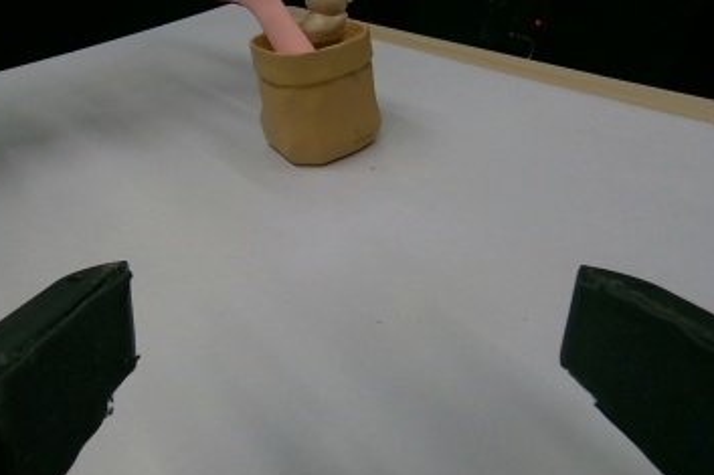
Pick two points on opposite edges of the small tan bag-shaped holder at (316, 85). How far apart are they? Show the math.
Actual size ≈ 7.3 cm
Edges: (262, 103), (373, 87)
Apparent size = sqrt((373 - 262)^2 + (103 - 87)^2) = 112 px
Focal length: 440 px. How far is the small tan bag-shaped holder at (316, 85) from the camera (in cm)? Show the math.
Depth = focal length * actual size / apparent size = 440 * 7.3 / 112 = 28.7 cm
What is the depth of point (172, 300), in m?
0.224
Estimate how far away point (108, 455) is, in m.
0.167
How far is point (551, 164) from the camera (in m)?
0.279
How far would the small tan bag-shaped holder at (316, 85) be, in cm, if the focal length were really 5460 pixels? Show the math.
Depth = focal length * actual size / apparent size = 5460 * 7.3 / 112 = 355.9 cm
